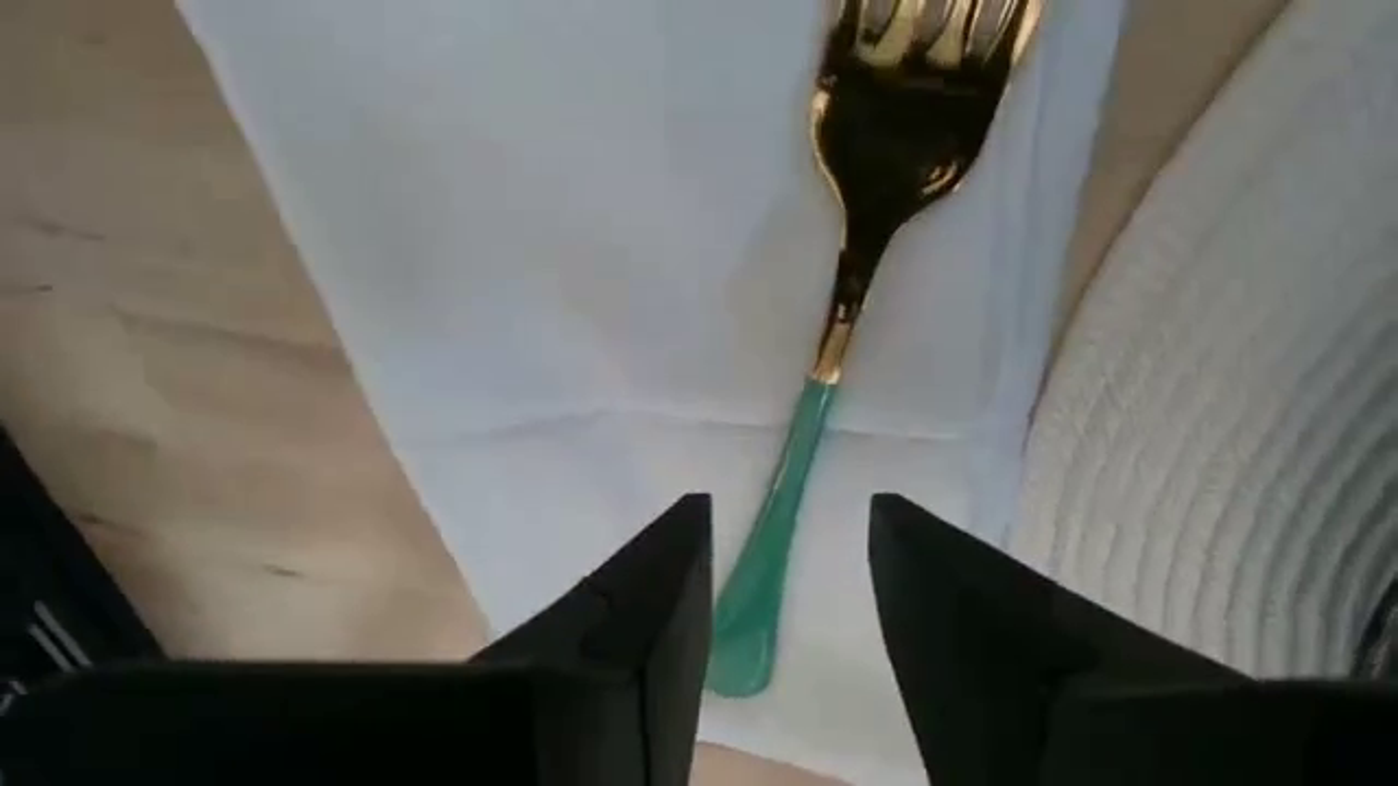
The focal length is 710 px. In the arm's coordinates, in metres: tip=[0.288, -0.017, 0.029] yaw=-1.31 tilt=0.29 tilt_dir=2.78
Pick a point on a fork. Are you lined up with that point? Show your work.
Fork: at (842, 328)
Going straight down, the gripper lands at: (788, 400)
Gap right in the image ~ 0.009 m
Gap up in the image ~ 0.016 m
Image right, in the arm's axes = (cos(yaw), sin(yaw)) = (cos(-1.31), sin(-1.31)) = (0.258, -0.966)
Image up, in the arm's axes = (-sin(yaw), cos(yaw)) = (0.966, 0.258)
Move = gap right * image right + gap up * image up = 0.009 * (0.258, -0.966) + 0.016 * (0.966, 0.258) = (0.018, -0.005) m
Goal = tip + move = (0.288, -0.017) + (0.018, -0.005) = (0.306, -0.022) m
Distance to move = sqrt(0.018**2 + (-0.005)**2) = 0.019 m
Lined up (within 0.02 m)? 0.019 < 0.02, so yes
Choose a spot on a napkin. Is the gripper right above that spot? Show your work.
Napkin: at (547, 260)
Going straight down, the gripper lands at: (788, 400)
Gap right in the image ~ -0.048 m
Gap up in the image ~ 0.023 m
Image right, in the arm's axes = (cos(yaw), sin(yaw)) = (cos(-1.31), sin(-1.31)) = (0.258, -0.966)
Image up, in the arm's axes = (-sin(yaw), cos(yaw)) = (0.966, 0.258)
Move = gap right * image right + gap up * image up = -0.048 * (0.258, -0.966) + 0.023 * (0.966, 0.258) = (0.010, 0.052) m
Goal = tip + move = (0.288, -0.017) + (0.010, 0.052) = (0.298, 0.035) m
Distance to move = sqrt(0.010**2 + 0.052**2) = 0.053 m
Lined up (within 0.02 m)? 0.053 >= 0.02, so no
